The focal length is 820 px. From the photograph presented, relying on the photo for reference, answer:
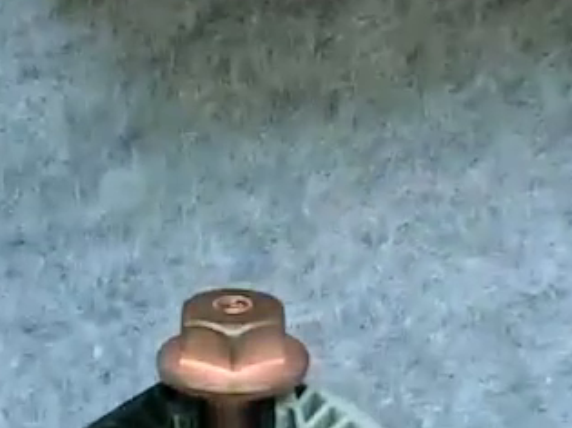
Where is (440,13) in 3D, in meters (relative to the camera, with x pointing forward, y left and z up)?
(0.151, -0.027, 0.036)

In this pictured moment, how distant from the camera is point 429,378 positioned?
15.6 cm

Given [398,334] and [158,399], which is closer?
[158,399]

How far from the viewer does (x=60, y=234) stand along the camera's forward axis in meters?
0.155

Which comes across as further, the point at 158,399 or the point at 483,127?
the point at 483,127

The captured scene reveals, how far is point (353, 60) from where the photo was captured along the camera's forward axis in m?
0.152

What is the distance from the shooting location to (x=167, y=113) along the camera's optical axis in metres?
0.153

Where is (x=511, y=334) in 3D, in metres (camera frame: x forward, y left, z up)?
(0.156, -0.042, -0.023)

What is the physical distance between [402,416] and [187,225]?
0.180ft

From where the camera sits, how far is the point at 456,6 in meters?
0.151

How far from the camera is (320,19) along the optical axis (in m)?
0.151

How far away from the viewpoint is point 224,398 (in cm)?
11.2

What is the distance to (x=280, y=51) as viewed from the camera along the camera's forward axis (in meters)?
0.152

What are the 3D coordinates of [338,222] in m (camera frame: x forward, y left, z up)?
(0.154, -0.010, -0.002)

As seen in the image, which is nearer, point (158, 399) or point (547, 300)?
point (158, 399)

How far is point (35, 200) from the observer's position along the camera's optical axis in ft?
0.506

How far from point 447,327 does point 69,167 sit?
77 millimetres

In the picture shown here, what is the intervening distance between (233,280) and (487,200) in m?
0.049

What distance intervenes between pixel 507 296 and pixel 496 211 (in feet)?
0.053

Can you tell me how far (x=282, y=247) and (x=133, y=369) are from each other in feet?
0.123

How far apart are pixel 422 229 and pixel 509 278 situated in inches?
0.73
